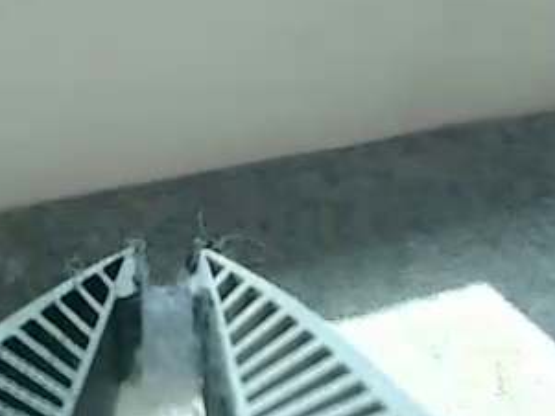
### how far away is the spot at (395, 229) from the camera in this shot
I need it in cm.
approx. 50.8 cm

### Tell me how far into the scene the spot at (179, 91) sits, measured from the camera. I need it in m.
approx. 0.451 m

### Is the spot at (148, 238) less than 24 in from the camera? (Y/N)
Y

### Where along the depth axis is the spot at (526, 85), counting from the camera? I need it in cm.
approx. 59.7 cm

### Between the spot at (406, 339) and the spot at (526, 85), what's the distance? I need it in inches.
approx. 9.4 in

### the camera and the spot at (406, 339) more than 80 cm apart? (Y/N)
N

